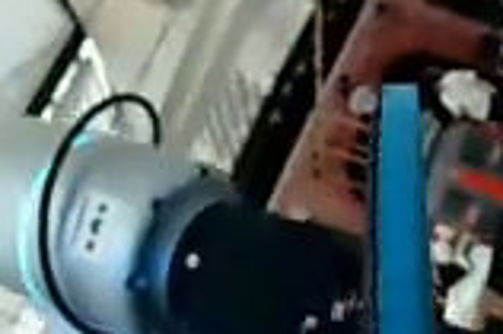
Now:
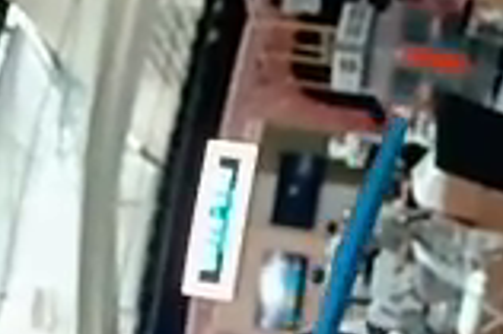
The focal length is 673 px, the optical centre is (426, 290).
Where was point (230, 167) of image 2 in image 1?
hidden
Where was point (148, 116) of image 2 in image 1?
hidden
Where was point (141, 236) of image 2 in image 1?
hidden
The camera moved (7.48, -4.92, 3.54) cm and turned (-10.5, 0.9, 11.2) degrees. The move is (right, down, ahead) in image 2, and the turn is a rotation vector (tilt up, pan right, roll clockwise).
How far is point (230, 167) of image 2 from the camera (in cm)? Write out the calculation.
Same point in image 1: hidden, so can't triangulate
Estimated depth ≈ 714.1 cm
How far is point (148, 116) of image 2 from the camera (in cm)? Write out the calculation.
Same point in image 1: hidden, so can't triangulate
Estimated depth ≈ 675.6 cm
